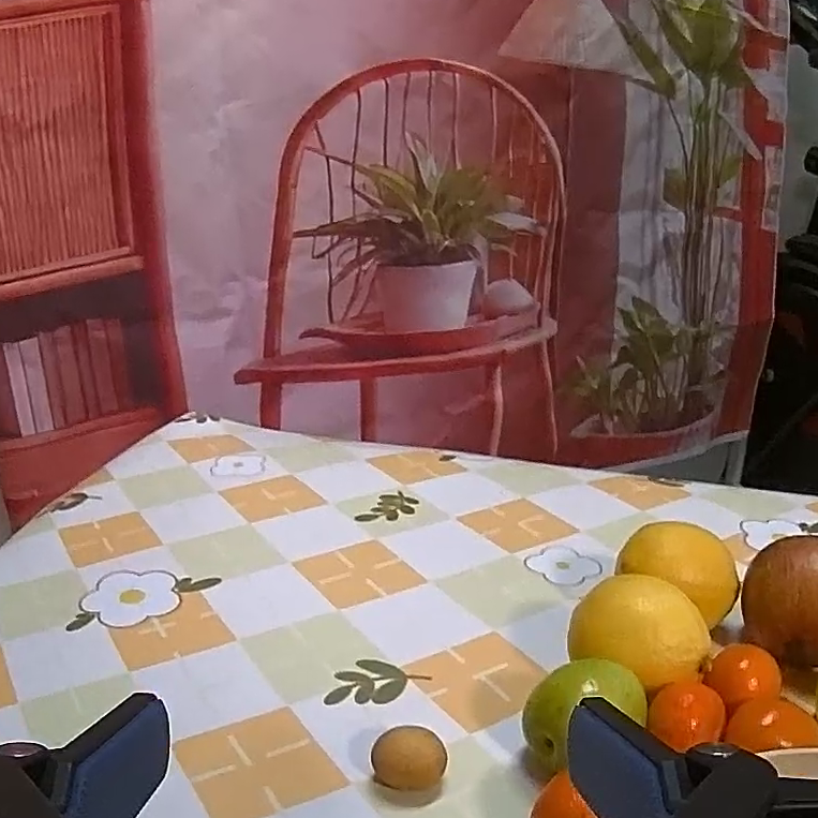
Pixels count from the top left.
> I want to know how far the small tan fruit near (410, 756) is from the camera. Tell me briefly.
The distance between the lens and the small tan fruit near (410, 756) is 292 millimeters.
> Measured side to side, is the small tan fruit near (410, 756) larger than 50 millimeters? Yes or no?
No.
